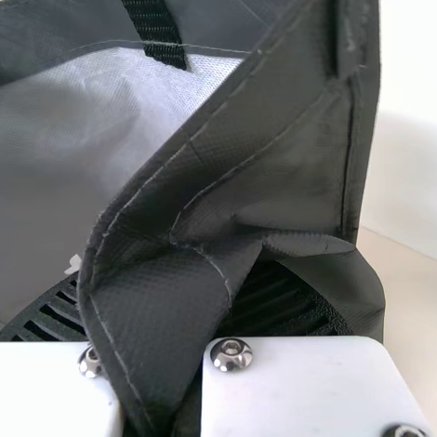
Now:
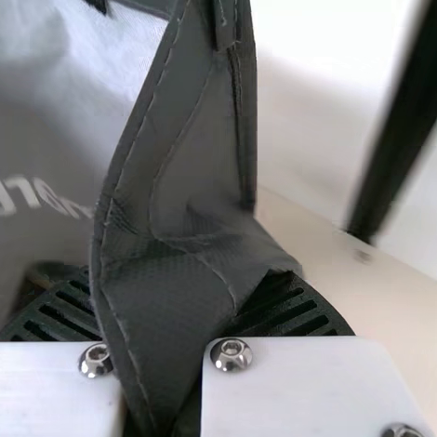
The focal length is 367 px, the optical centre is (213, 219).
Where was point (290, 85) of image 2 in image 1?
[412, 116]
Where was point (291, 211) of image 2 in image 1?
[408, 257]
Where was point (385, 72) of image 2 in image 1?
out of view
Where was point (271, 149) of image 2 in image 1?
[383, 188]
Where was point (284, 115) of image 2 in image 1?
[402, 150]
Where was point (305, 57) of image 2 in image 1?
[434, 82]
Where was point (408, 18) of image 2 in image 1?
out of view
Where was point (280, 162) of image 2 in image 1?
[395, 202]
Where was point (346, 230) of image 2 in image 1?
out of view
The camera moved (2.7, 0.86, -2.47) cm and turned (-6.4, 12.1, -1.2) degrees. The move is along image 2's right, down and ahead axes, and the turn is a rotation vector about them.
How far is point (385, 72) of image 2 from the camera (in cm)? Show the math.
Match in image 1: out of view, so can't triangulate
Depth by eye ≈ 25.5 cm
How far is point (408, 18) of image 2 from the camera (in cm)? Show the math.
Match in image 1: out of view, so can't triangulate
Depth by eye ≈ 21.9 cm
